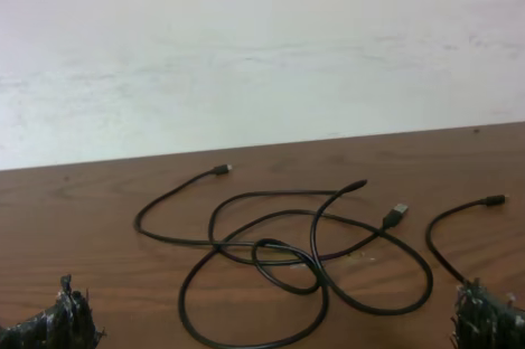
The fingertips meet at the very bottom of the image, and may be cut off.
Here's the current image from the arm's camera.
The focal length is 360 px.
Please find the distance between the small plug at x=392, y=218 and the gripper's fingertips. (in centimeters) Roughly is fine. Digits only. Answer: 32
